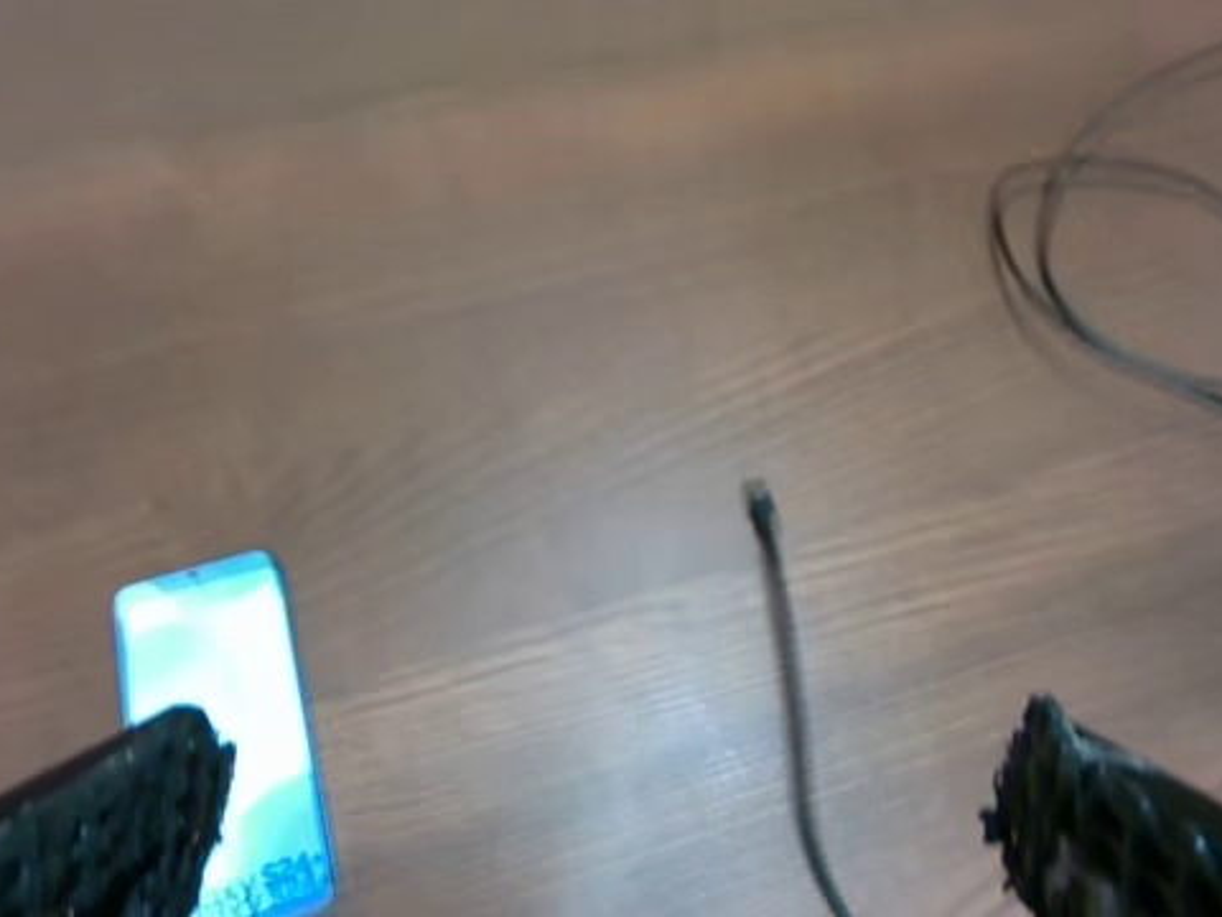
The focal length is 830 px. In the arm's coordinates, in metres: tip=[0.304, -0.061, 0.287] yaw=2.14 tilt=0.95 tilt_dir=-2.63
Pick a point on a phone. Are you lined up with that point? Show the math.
Phone: pixel (202, 620)
Spot straight below the gripper: (562, 858)
Gap right in the image ≈ -0.170 m
Gap up in the image ≈ 0.097 m
Image right, in the arm's axes = (cos(yaw), sin(yaw)) = (cos(2.14), sin(2.14)) = (-0.539, 0.842)
Image up, in the arm's axes = (-sin(yaw), cos(yaw)) = (-0.842, -0.539)
Move = gap right × image right + gap up × image up = -0.170 × (-0.539, 0.842) + 0.097 × (-0.842, -0.539) = (0.010, -0.195) m
Target = tip + move = (0.304, -0.061) + (0.010, -0.195) = (0.314, -0.256) m
Length of the move = √(0.010² + (-0.195)²) = 0.195 m
Lined up (within 0.02 m)? 0.195 ≥ 0.02, so no
